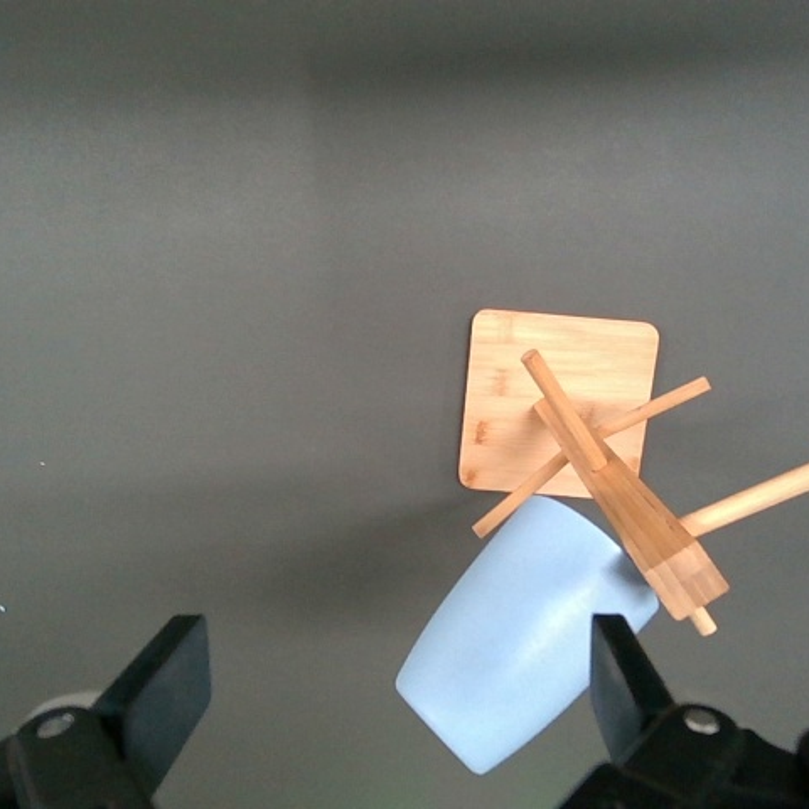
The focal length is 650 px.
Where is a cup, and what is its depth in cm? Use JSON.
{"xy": [498, 664], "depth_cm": 26.6}
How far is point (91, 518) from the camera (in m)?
0.613
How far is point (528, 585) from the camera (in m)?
0.275
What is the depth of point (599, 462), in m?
0.356
